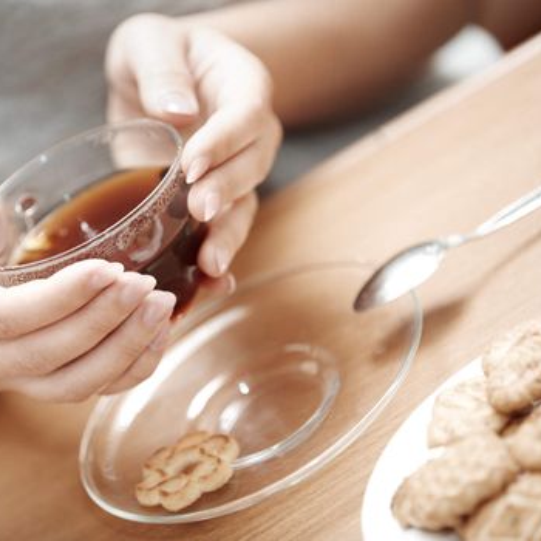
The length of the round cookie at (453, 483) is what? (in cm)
4.0 cm or so.
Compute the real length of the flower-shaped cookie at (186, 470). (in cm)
I'd say 4.4 cm.
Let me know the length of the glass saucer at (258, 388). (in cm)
15.7 cm.
